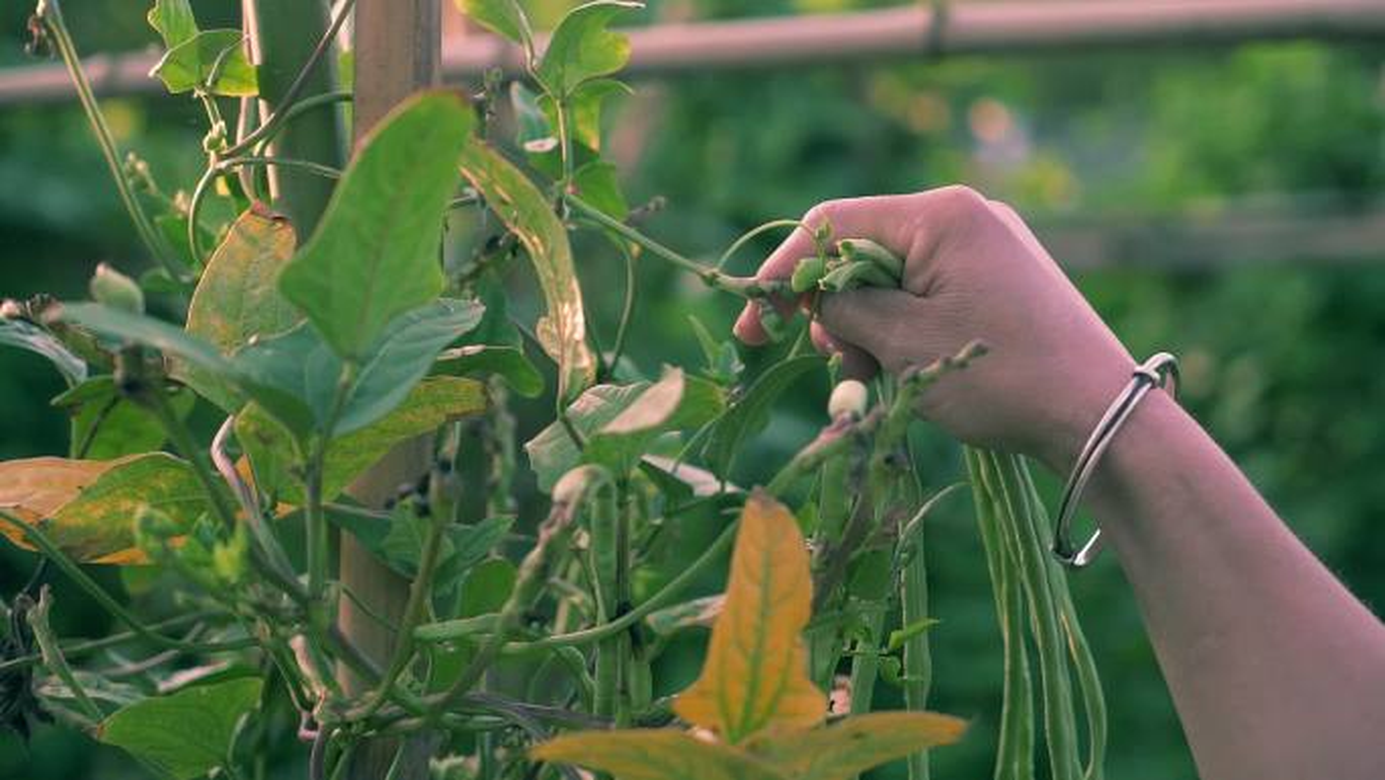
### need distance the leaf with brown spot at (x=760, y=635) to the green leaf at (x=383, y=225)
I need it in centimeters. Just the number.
17.2

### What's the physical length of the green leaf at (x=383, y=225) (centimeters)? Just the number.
8.5

